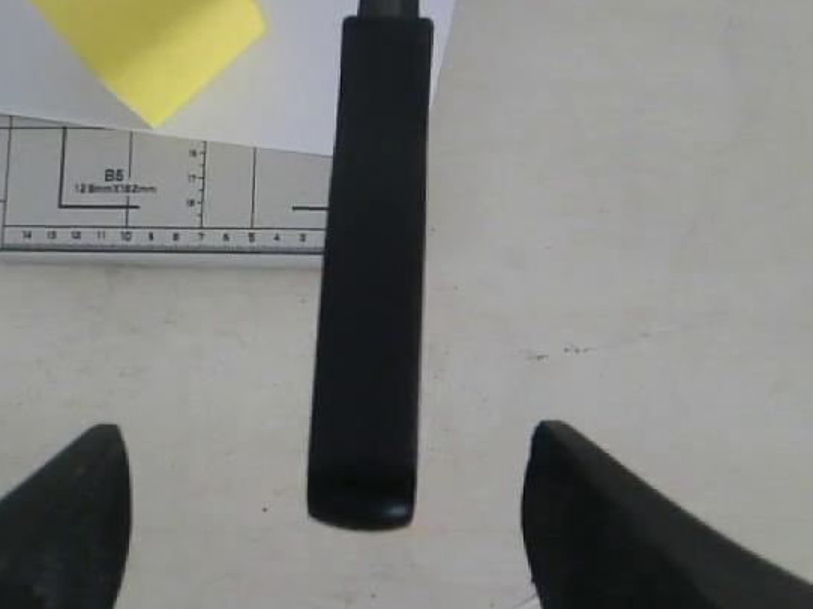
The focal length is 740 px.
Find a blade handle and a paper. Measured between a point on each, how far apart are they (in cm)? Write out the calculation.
Blade handle: at (365, 432), depth ≈ 12.2 cm
Paper: at (11, 65), depth ≈ 30.9 cm
Offset across the image ≈ 17.9 cm
Depth offset = 30.9 - 12.2 = 18.7 cm
Distance = √(offset across the image² + depth offset²) = √(17.9² + 18.7²) = 25.9 cm
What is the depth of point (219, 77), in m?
0.30
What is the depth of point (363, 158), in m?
0.14
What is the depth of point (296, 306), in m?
0.32
